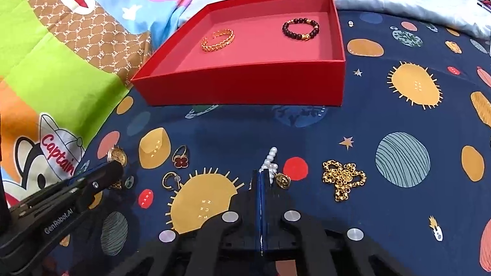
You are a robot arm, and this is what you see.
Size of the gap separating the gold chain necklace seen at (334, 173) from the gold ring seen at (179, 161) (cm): 11.9 centimeters
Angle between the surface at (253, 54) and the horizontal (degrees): 1°
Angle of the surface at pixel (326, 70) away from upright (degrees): 0°
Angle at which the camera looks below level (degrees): 51°
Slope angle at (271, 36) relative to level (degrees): 0°
